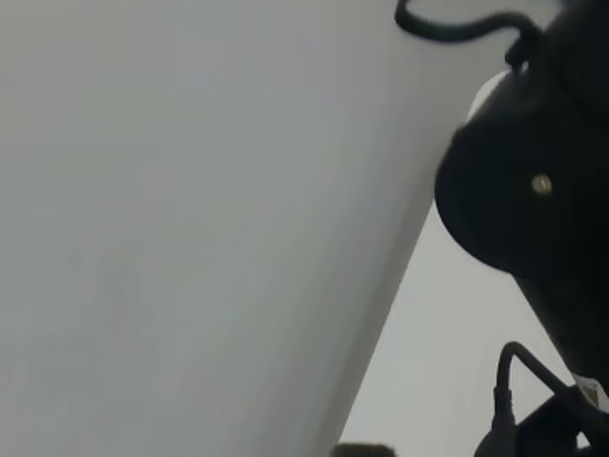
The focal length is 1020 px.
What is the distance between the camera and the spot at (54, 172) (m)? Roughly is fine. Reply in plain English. Measured from the camera, the spot at (54, 172) is 0.71 meters away.
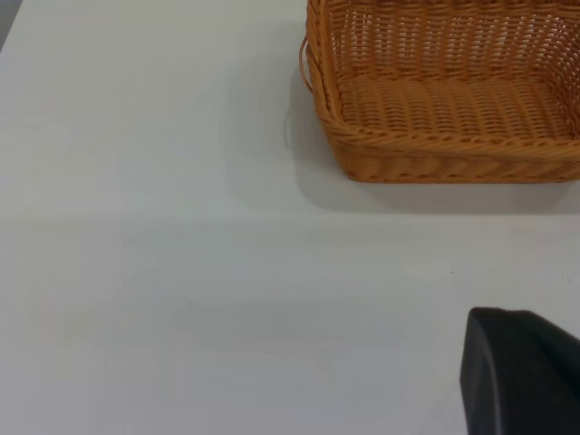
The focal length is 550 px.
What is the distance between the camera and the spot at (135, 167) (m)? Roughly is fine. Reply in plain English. Measured from the camera, the spot at (135, 167) is 0.49 meters away.
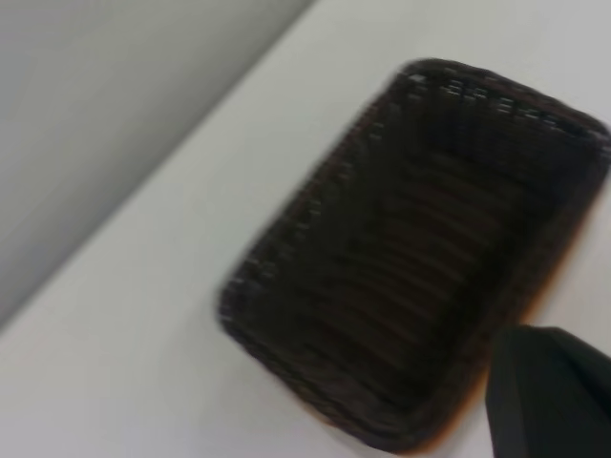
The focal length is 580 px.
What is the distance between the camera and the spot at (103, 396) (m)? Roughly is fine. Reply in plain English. Measured from the camera, the spot at (103, 396) is 0.60 meters away.
